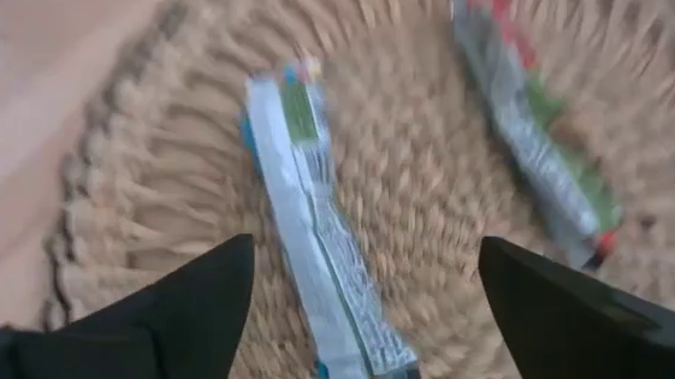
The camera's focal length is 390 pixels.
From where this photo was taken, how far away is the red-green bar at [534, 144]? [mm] 167
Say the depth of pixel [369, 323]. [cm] 13.2
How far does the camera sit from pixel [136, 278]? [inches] 5.9
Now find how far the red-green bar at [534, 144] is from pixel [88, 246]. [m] 0.189
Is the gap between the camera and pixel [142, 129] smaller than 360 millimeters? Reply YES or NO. YES
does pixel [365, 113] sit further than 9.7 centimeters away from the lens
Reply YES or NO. YES
